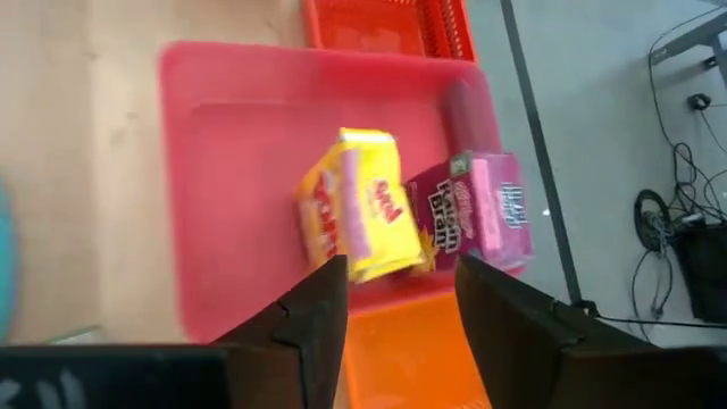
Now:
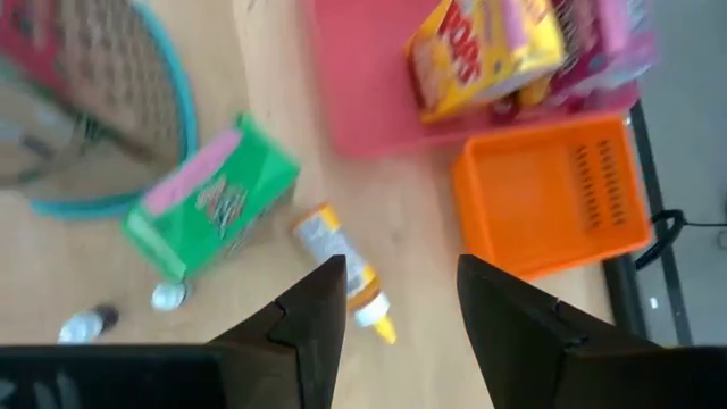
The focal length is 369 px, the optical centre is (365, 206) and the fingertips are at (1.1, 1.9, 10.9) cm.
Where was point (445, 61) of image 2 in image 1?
[316, 229]
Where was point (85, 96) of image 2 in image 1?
out of view
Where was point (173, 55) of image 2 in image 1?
out of view
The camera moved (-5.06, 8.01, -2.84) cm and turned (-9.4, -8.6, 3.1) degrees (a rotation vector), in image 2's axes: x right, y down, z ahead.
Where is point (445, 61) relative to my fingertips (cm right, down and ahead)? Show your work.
In image 1: (316, 229)
Lens distortion: small
Corrected for the turn = (316, 229) rotated by (9.4, 8.6, -3.1) degrees = (371, 169)
Parallax in y = 169 - 61 = 108 px
Pixels from centre = 169 - 206 = -37 px
Depth = (focal length × move down - pixels from centre × move ahead) / parallax = (369 × 8.01 - (-37) × (-2.84)) / 108 = (2955.69 - 105.08) / 108 = 2850.61 / 108 = 26.4 cm
Right of the camera = (x - centre x) × depth / focal length = (445 - 365) × 26.4 / 369 = 5.7 cm
Down from the camera = (y - centre y) × depth / focal length = (61 - 206) × 26.4 / 369 = -10.4 cm
From the fingertips = (right, down, depth) - fingertips = (5.7, -10.4, 26.4) - (1.1, 1.9, 10.9) = (4.6, -12.3, 15.5) cm
Is that point where the fingertips would close? no
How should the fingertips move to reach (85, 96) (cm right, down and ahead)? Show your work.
In image 1: out of view, so can't triangulate
Depth by eye ≈ 15.6 cm
Right of the camera ≈ -12.0 cm
Down from the camera ≈ -4.8 cm
From the fingertips = (right, down, depth) - fingertips = (-12.0, -4.8, 15.6) - (1.1, 1.9, 10.9) = (-13.1, -6.7, 4.7) cm
Is that point where the fingertips would close? no
